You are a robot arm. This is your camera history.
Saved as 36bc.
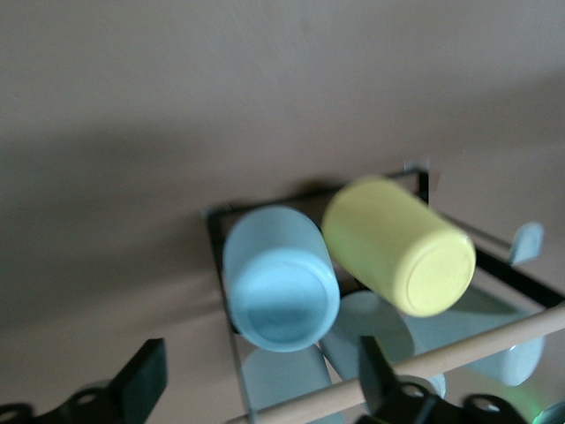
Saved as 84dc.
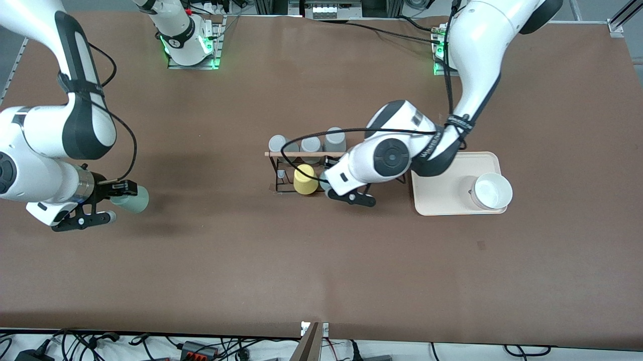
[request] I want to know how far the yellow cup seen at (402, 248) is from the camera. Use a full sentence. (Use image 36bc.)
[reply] Seen from the camera, the yellow cup seen at (402, 248) lies at a depth of 19.4 cm.
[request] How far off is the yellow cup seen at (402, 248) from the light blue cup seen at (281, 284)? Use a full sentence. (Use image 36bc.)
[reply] The straight-line distance between the light blue cup seen at (281, 284) and the yellow cup seen at (402, 248) is 7.2 cm.
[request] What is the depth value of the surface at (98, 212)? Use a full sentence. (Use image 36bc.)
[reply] In camera coordinates, the surface at (98, 212) has a depth of 28.8 cm.
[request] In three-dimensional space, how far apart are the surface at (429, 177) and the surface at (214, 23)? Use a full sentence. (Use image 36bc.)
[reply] The surface at (429, 177) and the surface at (214, 23) sit about 26.4 cm from each other.
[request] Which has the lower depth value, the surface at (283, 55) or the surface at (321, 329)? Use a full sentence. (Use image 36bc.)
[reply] Comparing how far the surface at (283, 55) and the surface at (321, 329) are from the camera, the nearer is the surface at (321, 329).
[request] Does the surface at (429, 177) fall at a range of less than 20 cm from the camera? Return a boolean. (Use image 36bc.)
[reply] False
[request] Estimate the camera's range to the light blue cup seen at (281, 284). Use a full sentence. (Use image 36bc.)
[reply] The light blue cup seen at (281, 284) lies at roughly 17.9 cm from the camera.
